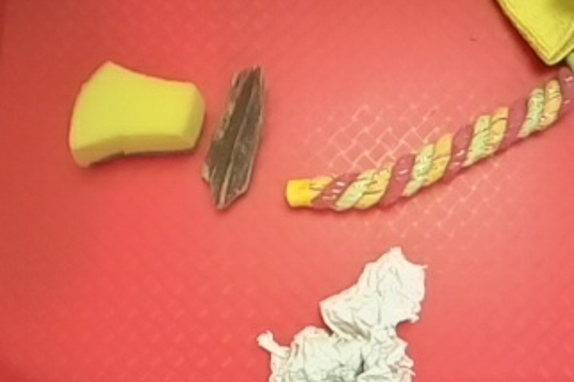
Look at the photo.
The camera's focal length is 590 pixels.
Prompt: Is the strip of image to the left of the yellow sponge wedge wider than the strip to its right?
Response: no

Prompt: If the photo were flipped horizontally, which side would the red tray seen at (x=18, y=268) be on, left or right?
Response: right

Prompt: Which image half, right or left, should the arm drop a lid in so it is on the other side from the yellow sponge wedge?
Response: right

